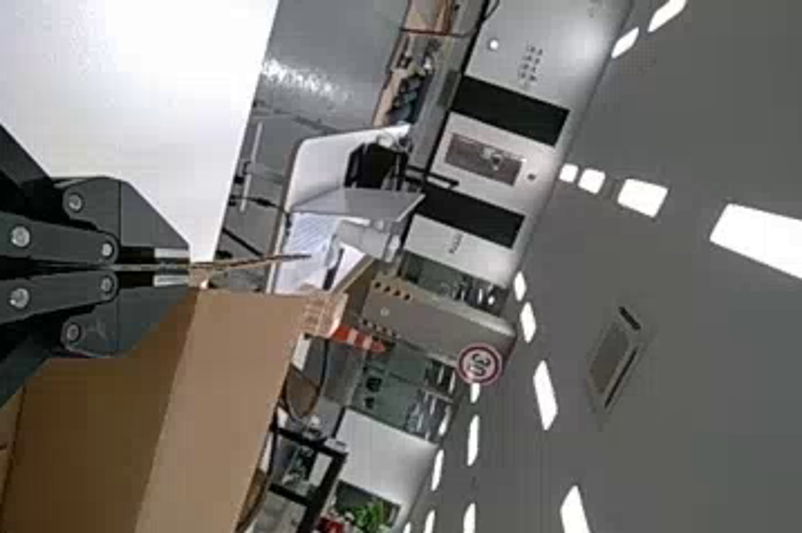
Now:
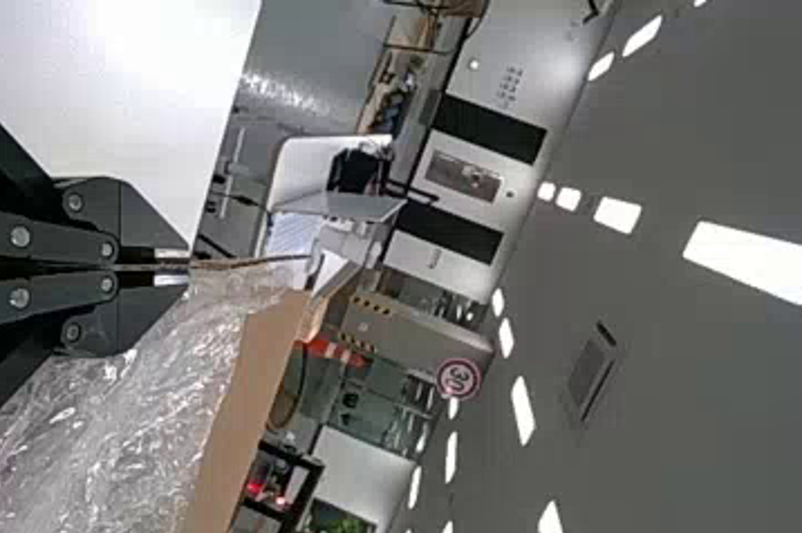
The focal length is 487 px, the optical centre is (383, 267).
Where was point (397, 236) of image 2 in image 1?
[417, 220]
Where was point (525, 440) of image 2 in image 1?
[547, 424]
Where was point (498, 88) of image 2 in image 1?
[518, 68]
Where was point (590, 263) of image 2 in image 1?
[613, 246]
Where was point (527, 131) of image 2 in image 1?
[548, 111]
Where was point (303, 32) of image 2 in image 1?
[319, 21]
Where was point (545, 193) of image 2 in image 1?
[567, 175]
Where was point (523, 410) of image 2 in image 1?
[545, 394]
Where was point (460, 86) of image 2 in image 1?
[479, 67]
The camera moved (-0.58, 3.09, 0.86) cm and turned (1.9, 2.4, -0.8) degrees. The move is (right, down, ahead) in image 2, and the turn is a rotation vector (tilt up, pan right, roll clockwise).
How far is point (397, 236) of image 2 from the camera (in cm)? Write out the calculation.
Match in image 1: (417, 220)
Lens distortion: small
Corrected for the turn = (417, 220) rotated by (-1.9, -2.4, 0.8) degrees = (397, 237)
Shift in y = 237 - 236 = 1 px, too small to triangulate
Depth by eye ~ 1123.4 cm
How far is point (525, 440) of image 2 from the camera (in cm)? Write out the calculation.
Match in image 1: (547, 424)
Lens distortion: small
Corrected for the turn = (547, 424) rotated by (-1.9, -2.4, 0.8) degrees = (524, 442)
Shift in y = 442 - 440 = 2 px, too small to triangulate
Depth by eye ~ 513.4 cm
